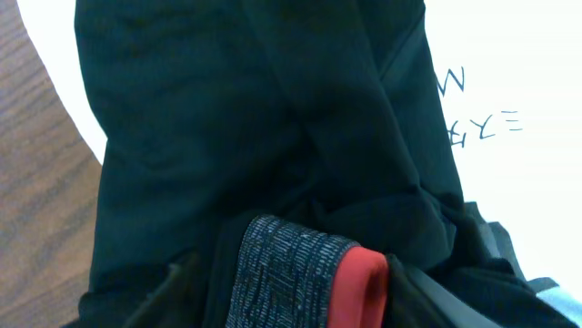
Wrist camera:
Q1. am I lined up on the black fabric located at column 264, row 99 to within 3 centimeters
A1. no

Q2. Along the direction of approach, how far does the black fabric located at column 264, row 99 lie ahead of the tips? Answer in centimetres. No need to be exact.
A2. about 6 centimeters

